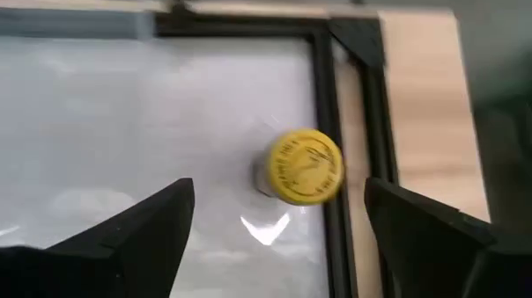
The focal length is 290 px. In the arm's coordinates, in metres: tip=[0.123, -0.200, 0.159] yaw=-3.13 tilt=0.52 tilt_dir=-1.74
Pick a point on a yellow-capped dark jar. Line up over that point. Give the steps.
Yellow-capped dark jar: pixel (303, 167)
Where the gripper would land: (247, 187)
Error right in the picture ≈ 0.026 m
Error up in the picture ≈ 0.012 m
Picture right, in the arm's axes = (cos(yaw), sin(yaw)) = (cos(-3.13), sin(-3.13)) = (-1.000, -0.012)
Picture up, in the arm's axes = (-sin(yaw), cos(yaw)) = (0.012, -1.000)
Move = error right × picture right + error up × picture up = 0.026 × (-1.000, -0.012) + 0.012 × (0.012, -1.000) = (-0.026, -0.012) m
New position = tip + move = (0.123, -0.200) + (-0.026, -0.012) = (0.097, -0.212) m
Length of the move = √((-0.026)² + (-0.012)²) = 0.029 m
Lined up before moving (within 0.02 m)? 0.029 ≥ 0.02, so no
